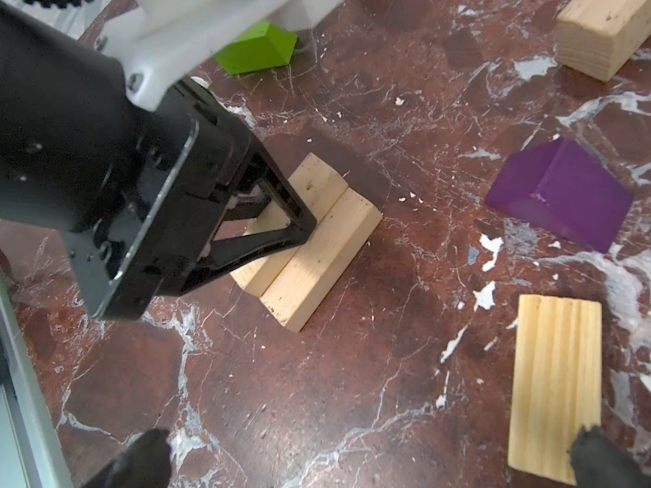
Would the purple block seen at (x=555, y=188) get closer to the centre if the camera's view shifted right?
yes

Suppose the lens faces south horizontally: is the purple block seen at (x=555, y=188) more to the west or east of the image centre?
west

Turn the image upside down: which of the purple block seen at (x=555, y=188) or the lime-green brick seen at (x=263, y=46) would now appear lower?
the lime-green brick

